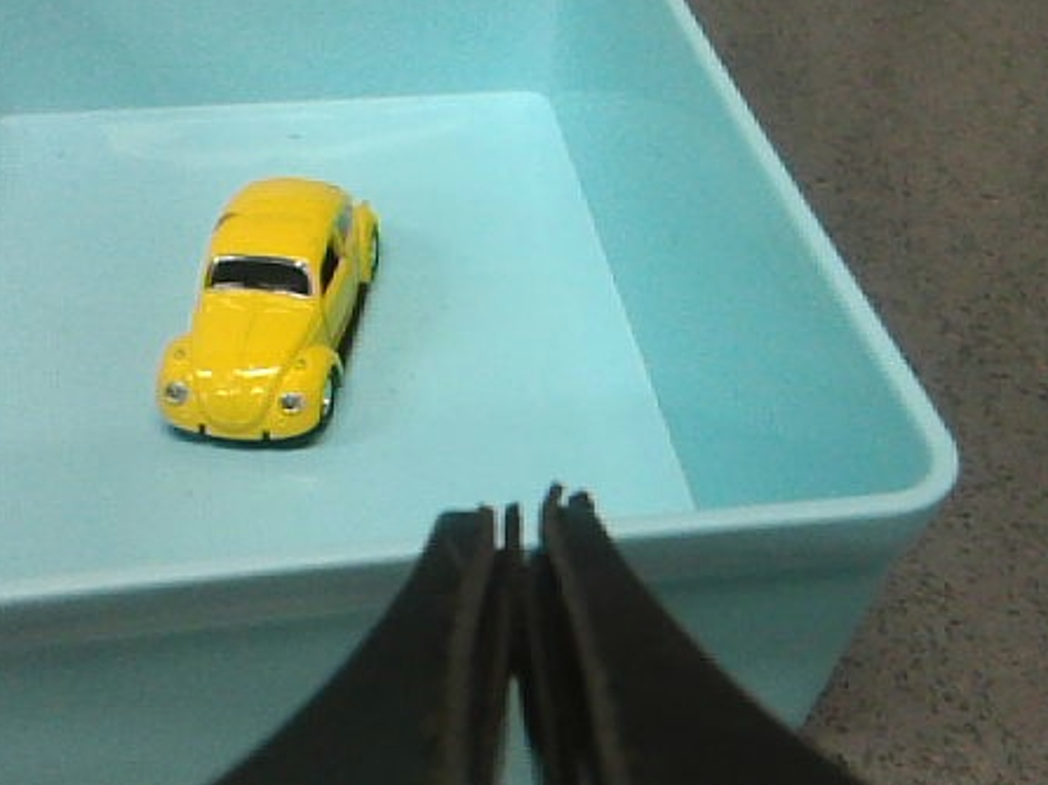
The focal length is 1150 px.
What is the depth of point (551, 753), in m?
0.10
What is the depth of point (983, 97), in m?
0.49
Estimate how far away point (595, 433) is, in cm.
32.9
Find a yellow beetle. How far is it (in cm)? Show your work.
Position in the image: (271, 311)
Endpoints: (200, 289), (349, 338)
Size in the image = √((349 - 200)² + (338 - 289)²) = 157 px
Actual size ≈ 4.5 cm
Depth = focal length · actual size / size in the image = 1150 · 4.5 / 157 = 33.0 cm
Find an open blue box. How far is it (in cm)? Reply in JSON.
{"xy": [795, 511], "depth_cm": 18.2}
